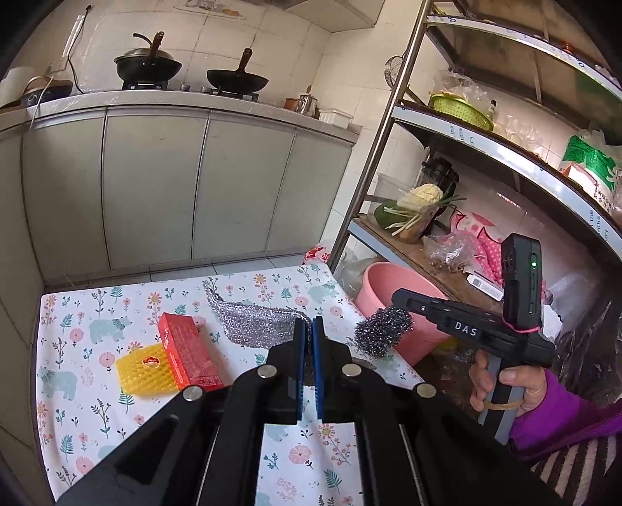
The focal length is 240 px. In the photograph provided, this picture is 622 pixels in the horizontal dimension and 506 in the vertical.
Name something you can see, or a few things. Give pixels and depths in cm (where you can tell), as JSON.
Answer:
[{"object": "pink bucket", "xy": [388, 280], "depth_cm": 54.4}, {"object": "silver scouring cloth", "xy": [253, 321]}, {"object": "flowered table", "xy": [77, 318]}, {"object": "metal shelf rack", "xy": [373, 163], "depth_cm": 66.5}, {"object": "red box", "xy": [188, 352], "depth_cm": 21.3}, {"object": "yellow sponge", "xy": [145, 369], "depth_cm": 18.5}]

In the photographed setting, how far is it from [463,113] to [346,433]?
0.75 m

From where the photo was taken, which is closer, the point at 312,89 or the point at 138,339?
the point at 138,339

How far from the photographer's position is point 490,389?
160mm

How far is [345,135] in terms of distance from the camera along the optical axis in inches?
42.95

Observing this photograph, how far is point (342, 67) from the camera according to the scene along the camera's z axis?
3.686 ft

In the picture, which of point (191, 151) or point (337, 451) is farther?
point (191, 151)

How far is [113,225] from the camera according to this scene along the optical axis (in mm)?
689

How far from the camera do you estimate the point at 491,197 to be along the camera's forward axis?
0.69 meters

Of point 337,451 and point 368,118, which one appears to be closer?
point 337,451

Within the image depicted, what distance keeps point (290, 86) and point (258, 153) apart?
809mm

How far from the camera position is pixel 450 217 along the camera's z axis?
823 millimetres

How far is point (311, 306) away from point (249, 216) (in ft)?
2.63

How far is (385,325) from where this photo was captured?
9.38 inches

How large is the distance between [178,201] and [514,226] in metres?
1.29

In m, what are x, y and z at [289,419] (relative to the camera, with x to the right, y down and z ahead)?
(-0.007, 0.050, 0.066)

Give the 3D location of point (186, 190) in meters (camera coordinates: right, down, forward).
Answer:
(-0.484, -0.291, 0.824)

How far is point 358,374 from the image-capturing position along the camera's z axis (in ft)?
0.25
